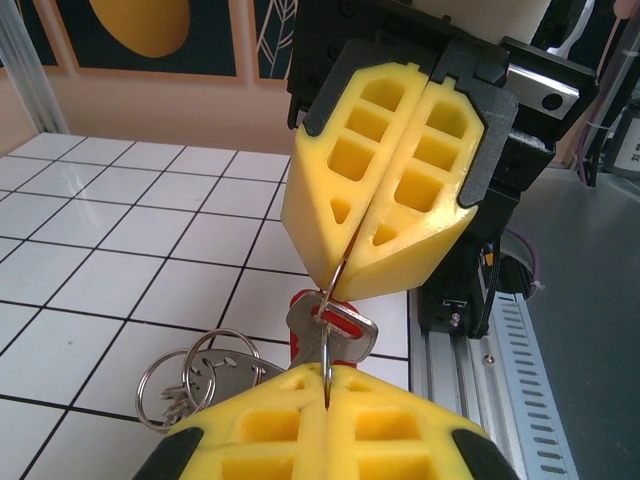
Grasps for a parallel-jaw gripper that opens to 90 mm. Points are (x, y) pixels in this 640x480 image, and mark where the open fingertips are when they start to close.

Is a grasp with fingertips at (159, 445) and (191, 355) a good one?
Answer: No

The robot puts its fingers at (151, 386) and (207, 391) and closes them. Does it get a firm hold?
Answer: Yes

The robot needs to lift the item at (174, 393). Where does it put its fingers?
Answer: [[141, 400], [210, 395]]

